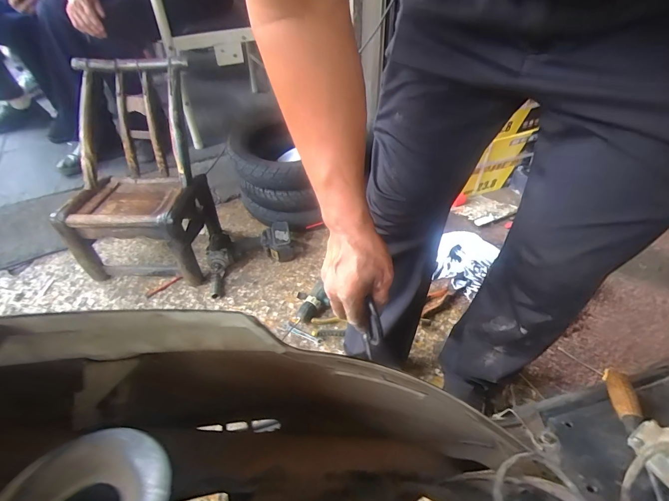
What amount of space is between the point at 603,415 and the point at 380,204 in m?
0.420

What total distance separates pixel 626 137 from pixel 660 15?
98 millimetres

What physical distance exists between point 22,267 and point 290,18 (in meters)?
1.246

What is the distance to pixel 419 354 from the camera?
853mm

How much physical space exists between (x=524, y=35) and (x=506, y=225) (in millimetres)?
877

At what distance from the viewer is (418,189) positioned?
495 mm

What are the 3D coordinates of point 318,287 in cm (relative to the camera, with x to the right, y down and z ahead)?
(-4.2, 9.7, 94.8)

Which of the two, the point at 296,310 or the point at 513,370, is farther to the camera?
the point at 296,310

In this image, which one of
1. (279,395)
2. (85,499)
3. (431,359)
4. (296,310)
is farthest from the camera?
(296,310)

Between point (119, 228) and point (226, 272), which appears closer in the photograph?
point (119, 228)

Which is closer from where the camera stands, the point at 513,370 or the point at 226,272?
the point at 513,370

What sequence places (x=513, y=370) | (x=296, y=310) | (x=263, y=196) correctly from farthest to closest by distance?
1. (x=263, y=196)
2. (x=296, y=310)
3. (x=513, y=370)

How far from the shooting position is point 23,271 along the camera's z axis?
3.610 ft

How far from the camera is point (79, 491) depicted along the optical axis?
0.484 feet

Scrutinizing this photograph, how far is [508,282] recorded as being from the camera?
1.652ft

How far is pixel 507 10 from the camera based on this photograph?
343 millimetres

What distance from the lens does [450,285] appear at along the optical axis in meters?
0.975

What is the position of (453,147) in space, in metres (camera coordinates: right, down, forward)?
(0.154, -0.134, 0.472)

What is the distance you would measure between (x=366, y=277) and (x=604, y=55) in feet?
0.989

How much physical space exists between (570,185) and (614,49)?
130 mm

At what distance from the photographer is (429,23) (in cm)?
40.1

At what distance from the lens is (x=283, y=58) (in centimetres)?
32.2

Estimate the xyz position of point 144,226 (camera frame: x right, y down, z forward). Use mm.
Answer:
(-469, -60, 895)
